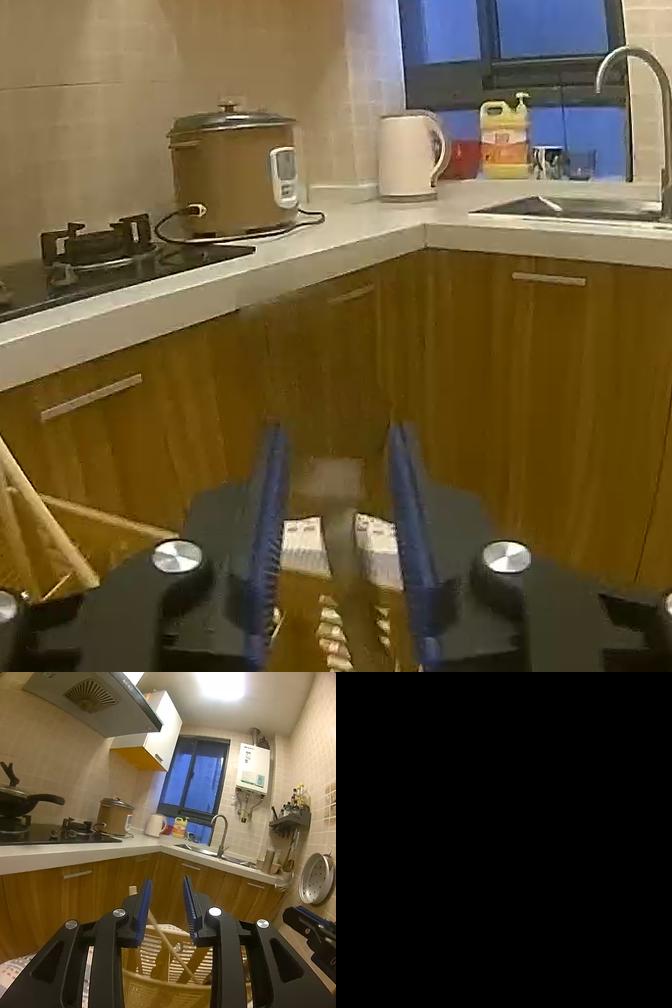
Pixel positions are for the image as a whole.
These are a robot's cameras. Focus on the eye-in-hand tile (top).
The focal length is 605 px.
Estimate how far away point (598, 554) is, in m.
1.118
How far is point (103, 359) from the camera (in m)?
0.669
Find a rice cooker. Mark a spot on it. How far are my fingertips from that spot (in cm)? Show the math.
Where the fingertips would meet: pixel (347, 464), depth ≈ 12.9 cm
Rice cooker: pixel (234, 173), depth ≈ 114.5 cm
Ahead = object depth - fingertip depth = 114.5 - 12.9 = 101.6 cm
Right of the fingertips ≈ -21.1 cm
Down from the fingertips ≈ -28.1 cm
Straight-line distance = √(ahead² + right² + down²) = √(101.6² + (-21.1)² + (-28.1)²) = 107.5 cm
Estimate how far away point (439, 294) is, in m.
1.210
